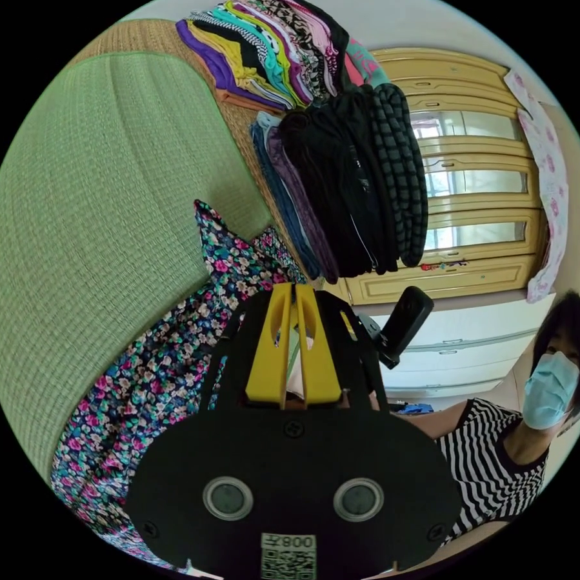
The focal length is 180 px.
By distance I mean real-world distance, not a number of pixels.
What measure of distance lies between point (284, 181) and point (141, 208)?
27.4 cm

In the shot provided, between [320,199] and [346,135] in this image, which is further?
[320,199]

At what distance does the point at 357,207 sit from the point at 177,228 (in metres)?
0.306

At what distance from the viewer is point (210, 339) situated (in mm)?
206

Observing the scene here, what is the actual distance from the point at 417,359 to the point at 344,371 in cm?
208.7

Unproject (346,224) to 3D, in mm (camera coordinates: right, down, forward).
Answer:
(117, -137, 358)

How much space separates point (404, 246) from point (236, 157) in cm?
39.4

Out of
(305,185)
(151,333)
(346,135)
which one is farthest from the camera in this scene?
(305,185)

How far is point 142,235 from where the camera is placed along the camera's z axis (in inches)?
6.05

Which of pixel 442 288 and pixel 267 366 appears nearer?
pixel 267 366

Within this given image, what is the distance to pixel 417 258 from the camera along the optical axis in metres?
0.355

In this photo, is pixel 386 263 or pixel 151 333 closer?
pixel 151 333

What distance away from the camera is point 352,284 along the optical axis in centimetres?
147.3

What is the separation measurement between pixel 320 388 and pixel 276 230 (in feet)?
1.134

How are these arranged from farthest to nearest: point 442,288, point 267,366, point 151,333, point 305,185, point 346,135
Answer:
point 442,288, point 305,185, point 346,135, point 151,333, point 267,366

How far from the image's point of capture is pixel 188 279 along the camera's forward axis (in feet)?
0.658

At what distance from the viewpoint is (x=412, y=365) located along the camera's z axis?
1621 millimetres

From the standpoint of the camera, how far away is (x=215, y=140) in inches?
9.34

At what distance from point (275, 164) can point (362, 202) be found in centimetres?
18.6

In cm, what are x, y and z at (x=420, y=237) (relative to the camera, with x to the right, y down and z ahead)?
(27.7, -11.2, 31.7)

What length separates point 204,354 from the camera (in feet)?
0.644

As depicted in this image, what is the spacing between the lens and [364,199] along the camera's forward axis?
302 mm

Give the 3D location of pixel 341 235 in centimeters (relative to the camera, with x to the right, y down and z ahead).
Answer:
(11.3, -12.1, 38.2)
